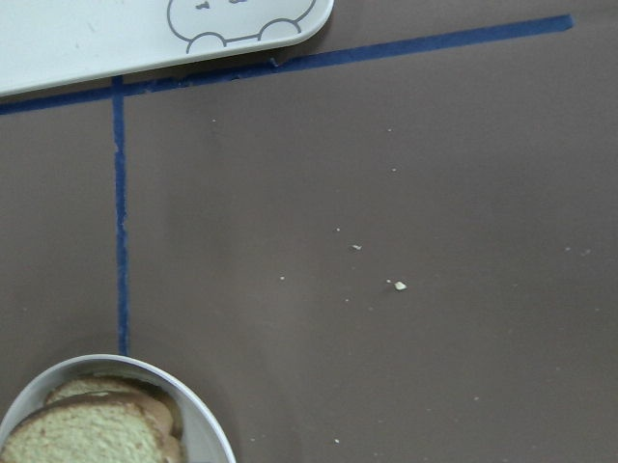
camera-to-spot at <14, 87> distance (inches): 14.2
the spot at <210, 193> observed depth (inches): 13.0
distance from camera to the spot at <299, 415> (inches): 12.3
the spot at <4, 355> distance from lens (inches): 14.4
